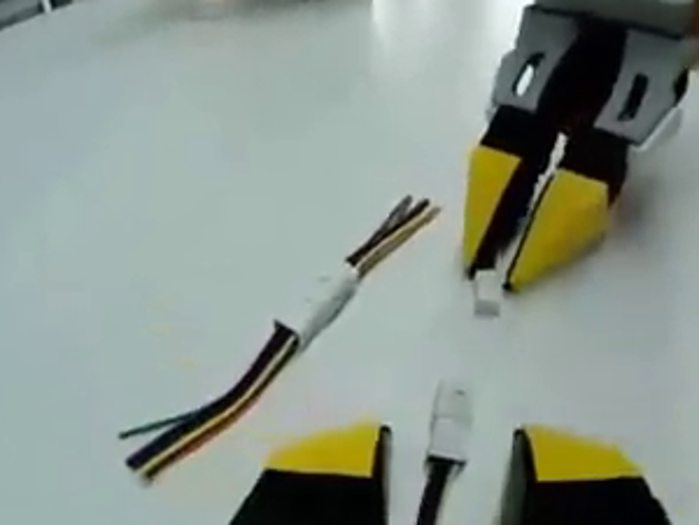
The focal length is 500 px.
Q1. Is the spot at (113, 460) located more distant from the camera compared to the spot at (43, 278)? Return a boolean.
A1. false

Q2. Is the spot at (101, 40) located more distant from the camera compared to the spot at (406, 320)? Return a boolean.
A2. true

Q3. Is the spot at (185, 411) located more distant from the camera compared to the spot at (117, 274)? Return a boolean.
A3. false

